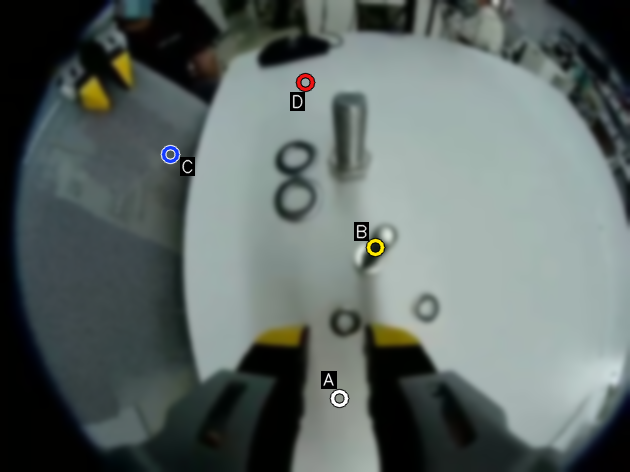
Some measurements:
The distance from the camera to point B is 9 centimeters.
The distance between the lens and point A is 11 centimeters.
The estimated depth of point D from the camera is 20 centimeters.
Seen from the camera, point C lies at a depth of 18 centimeters.
